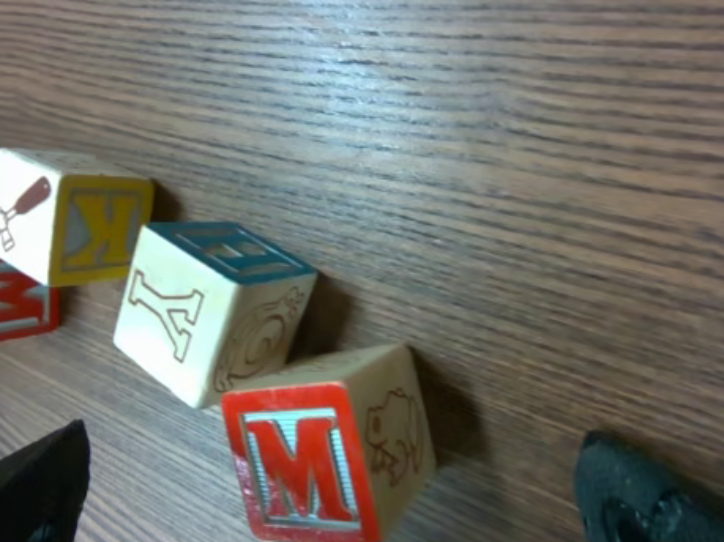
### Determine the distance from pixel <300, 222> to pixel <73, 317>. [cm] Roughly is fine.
About 10 cm, straight-line.

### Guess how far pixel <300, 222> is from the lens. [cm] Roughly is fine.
About 12 cm.

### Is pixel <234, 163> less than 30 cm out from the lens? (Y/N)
Y.

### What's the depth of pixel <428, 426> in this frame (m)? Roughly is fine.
0.11 m from the camera.

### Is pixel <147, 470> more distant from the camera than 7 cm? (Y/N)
Y.

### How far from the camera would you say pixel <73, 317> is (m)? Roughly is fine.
I'd say 0.17 m.

